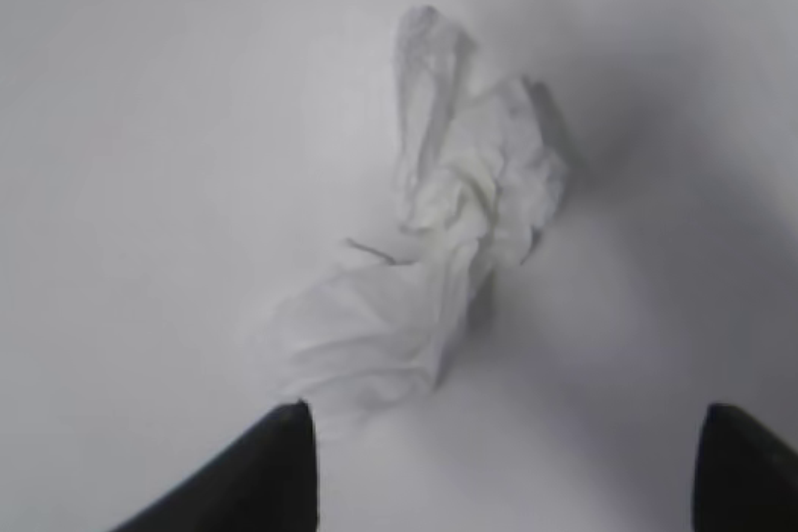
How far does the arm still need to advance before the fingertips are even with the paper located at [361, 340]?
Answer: Around 8.2 centimeters forward.
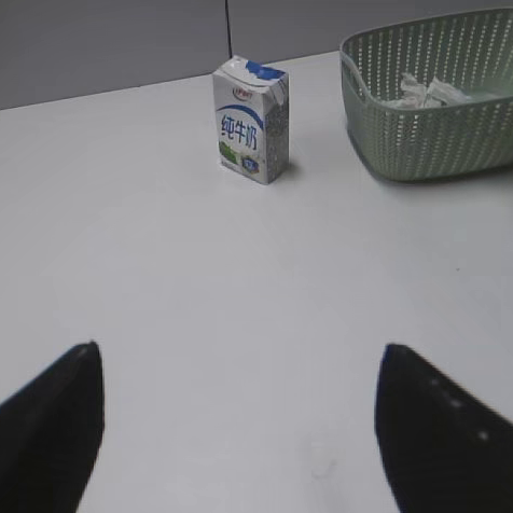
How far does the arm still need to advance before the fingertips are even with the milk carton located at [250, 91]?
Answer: Around 37.4 centimeters forward.
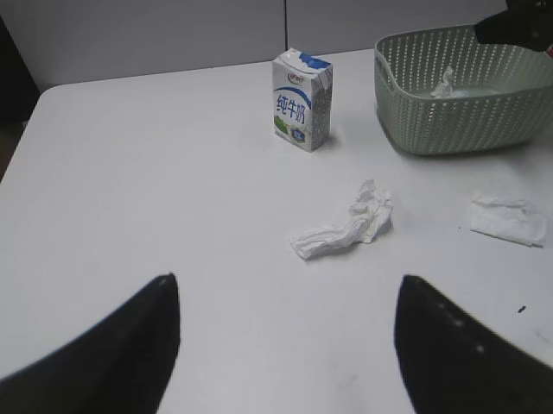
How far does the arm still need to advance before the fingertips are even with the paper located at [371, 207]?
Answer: Around 30.1 centimeters forward.
